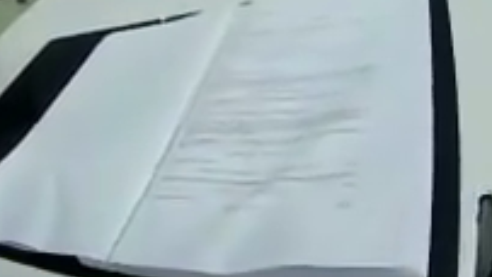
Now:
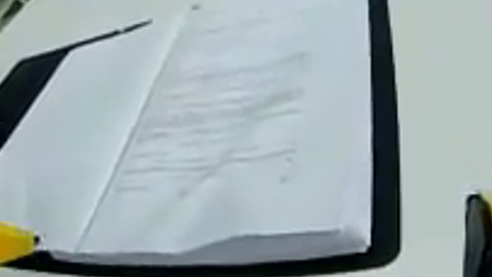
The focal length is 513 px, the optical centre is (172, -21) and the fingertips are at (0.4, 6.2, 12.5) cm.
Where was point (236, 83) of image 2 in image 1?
[290, 93]
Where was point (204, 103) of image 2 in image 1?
[255, 111]
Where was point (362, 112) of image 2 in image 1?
[423, 138]
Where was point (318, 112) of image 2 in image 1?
[380, 134]
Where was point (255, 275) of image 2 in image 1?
out of view
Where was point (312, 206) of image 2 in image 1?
[373, 238]
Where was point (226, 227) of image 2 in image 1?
[279, 252]
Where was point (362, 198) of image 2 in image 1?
[422, 231]
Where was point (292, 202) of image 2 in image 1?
[351, 232]
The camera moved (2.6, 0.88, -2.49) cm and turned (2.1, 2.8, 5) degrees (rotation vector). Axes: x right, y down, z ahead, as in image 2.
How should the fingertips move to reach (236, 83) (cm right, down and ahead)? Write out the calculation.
Match in image 1: (290, 93)
Lens distortion: too large to triangulate
Depth by eye ≈ 38.4 cm
Right of the camera ≈ 4.9 cm
Down from the camera ≈ 8.0 cm
From the fingertips = (right, down, depth) - fingertips = (4.9, 8.0, 38.4) - (0.4, 6.2, 12.5) = (4.5, 1.8, 25.9) cm
Between the fingers? no
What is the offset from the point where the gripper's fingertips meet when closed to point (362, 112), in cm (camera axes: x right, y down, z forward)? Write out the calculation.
Match in image 1: (423, 138)
Lens distortion: too large to triangulate
Depth by eye ≈ 28.8 cm
Right of the camera ≈ 11.5 cm
Down from the camera ≈ 8.1 cm
From the fingertips = (right, down, depth) - fingertips = (11.5, 8.1, 28.8) - (0.4, 6.2, 12.5) = (11.1, 1.9, 16.3) cm
Between the fingers? no
